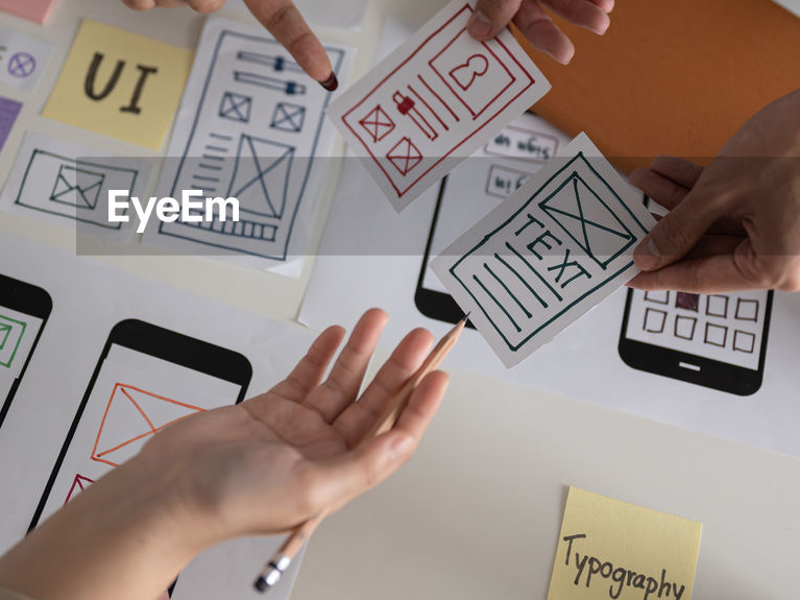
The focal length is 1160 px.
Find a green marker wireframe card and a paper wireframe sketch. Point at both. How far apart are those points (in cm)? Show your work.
Green marker wireframe card: pixel (548, 253), depth ≈ 64.0 cm
Paper wireframe sketch: pixel (246, 143), depth ≈ 70.9 cm
Offset across the image ≈ 17.9 cm
Depth offset = 70.9 - 64.0 = 6.9 cm
Straight-line distance = sqrt(offset across the image^2 + depth offset^2) = sqrt(17.9^2 + 6.9^2) = 19.2 cm
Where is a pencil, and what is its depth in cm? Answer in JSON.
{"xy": [371, 434], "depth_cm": 55.7}
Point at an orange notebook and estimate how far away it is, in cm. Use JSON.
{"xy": [675, 51], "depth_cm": 72.2}
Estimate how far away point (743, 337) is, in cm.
66.3
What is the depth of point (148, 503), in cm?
52.4
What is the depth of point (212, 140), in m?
0.71
